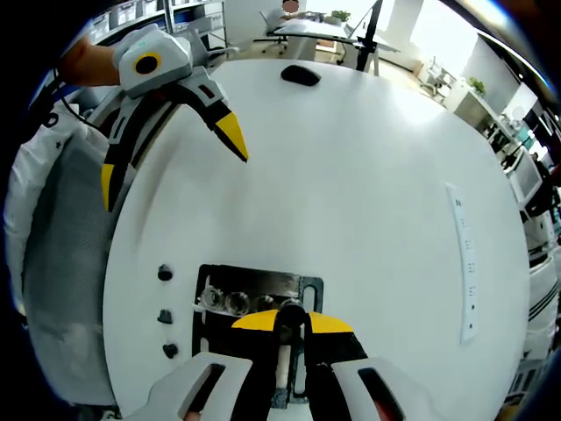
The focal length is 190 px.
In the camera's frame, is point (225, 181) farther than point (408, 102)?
No

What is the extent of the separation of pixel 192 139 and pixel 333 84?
35.3cm

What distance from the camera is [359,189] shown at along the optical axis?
241 millimetres

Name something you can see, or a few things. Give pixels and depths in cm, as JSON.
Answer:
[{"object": "dark rubber stopper", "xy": [291, 316], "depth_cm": 11.9}, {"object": "dark vise", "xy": [306, 288], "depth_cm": 19.0}]

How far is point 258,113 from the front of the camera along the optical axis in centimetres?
29.1

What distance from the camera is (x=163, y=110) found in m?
1.229

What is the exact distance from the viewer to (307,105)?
1.009 feet

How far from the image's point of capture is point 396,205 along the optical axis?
9.31 inches

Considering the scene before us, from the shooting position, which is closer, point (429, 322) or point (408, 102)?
point (429, 322)

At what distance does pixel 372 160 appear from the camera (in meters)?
0.265

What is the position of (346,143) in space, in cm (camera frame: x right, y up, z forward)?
(9.3, 13.3, 27.3)

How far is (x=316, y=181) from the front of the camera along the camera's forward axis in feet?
0.792

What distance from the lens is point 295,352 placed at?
0.153 m

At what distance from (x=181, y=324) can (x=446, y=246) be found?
38.7 cm

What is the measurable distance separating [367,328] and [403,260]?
98 mm

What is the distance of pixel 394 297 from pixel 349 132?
0.886 feet

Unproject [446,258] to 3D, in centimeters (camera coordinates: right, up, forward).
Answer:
(24.5, -5.2, 21.1)

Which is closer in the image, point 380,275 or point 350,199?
point 380,275
